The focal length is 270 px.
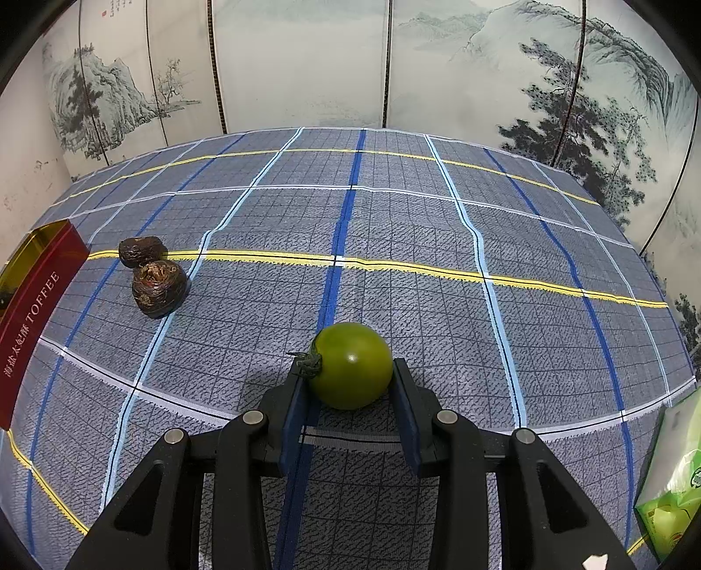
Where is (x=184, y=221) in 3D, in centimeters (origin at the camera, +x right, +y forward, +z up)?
(-15.6, 21.6, 7.3)

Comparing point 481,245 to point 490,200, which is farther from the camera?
point 490,200

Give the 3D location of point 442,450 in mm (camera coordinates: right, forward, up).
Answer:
(27, 66, -44)

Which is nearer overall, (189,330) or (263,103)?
(189,330)

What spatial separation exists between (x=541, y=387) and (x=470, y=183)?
0.772ft

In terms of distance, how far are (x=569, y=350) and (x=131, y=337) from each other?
11.35 inches

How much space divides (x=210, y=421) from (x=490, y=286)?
0.184 m

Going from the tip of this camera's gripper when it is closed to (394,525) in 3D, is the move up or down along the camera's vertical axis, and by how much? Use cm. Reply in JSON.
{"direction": "down", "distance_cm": 5.6}

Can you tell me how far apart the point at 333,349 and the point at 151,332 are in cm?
12.6

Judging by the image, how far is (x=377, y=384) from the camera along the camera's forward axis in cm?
10.0

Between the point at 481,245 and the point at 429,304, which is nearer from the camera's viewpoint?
the point at 429,304

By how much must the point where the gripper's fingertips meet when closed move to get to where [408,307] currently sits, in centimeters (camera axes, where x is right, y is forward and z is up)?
(3.4, 2.3, 3.1)

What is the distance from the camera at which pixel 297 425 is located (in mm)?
83

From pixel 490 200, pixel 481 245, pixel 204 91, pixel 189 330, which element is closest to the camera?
pixel 189 330

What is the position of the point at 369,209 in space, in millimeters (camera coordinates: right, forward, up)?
(18, 216, 73)

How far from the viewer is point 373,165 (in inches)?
10.94

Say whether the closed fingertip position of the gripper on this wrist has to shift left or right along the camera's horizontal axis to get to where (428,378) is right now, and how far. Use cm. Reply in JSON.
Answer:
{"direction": "right", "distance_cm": 3.9}

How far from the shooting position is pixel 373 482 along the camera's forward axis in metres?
0.093

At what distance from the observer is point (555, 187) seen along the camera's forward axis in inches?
11.75

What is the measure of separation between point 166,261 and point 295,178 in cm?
16.1

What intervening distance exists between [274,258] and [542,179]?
410 mm

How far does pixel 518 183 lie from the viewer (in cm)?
28.4

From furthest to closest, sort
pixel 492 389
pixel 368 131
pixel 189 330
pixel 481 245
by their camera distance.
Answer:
1. pixel 368 131
2. pixel 481 245
3. pixel 189 330
4. pixel 492 389

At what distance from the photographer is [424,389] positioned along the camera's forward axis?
9.2 centimetres

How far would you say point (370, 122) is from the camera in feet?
2.112

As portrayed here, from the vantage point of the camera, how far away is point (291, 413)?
8.0cm

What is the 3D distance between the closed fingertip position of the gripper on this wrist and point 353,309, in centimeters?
3.7
